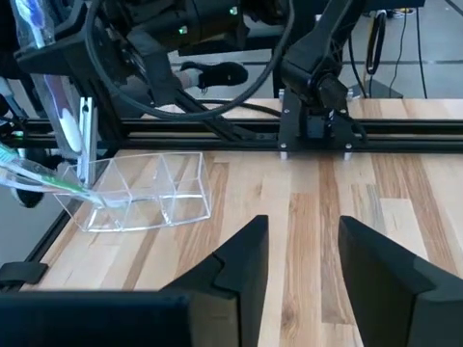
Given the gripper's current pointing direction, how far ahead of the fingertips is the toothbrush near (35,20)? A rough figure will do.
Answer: 0.21 m.
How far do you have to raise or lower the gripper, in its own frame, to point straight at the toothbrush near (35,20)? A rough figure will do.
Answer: Up by 0.09 m.
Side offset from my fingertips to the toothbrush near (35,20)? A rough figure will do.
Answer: Left by 0.22 m.
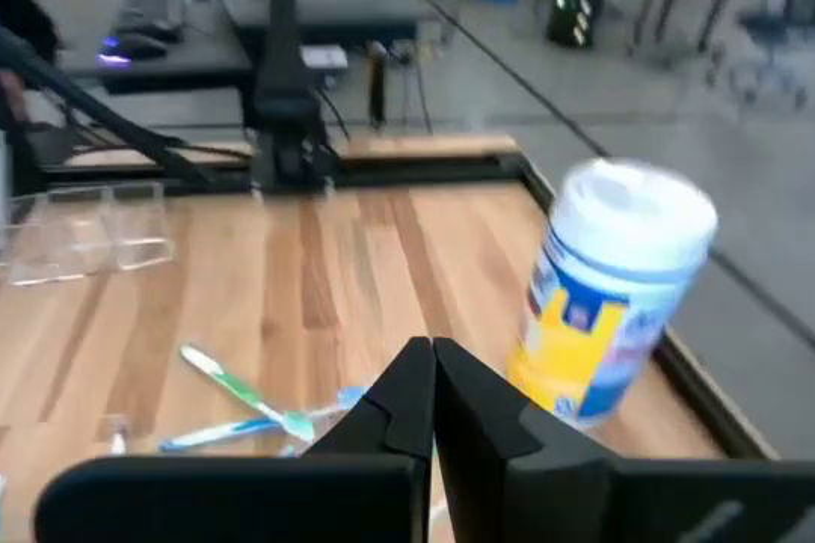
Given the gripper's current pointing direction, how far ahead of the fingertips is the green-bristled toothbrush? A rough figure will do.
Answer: 0.26 m.
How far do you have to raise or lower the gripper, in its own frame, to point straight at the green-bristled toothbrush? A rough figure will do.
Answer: Down by 0.22 m.
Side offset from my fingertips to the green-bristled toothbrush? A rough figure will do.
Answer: Left by 0.09 m.
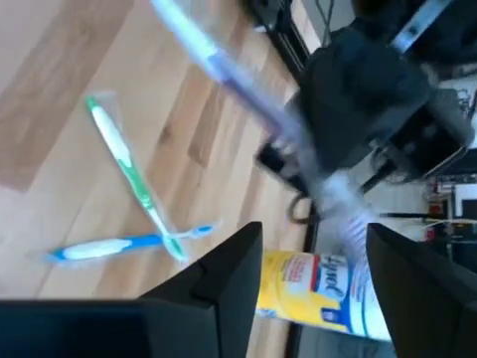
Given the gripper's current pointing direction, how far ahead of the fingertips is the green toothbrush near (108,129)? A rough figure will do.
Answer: 0.20 m.
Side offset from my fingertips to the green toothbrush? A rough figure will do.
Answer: Left by 0.17 m.
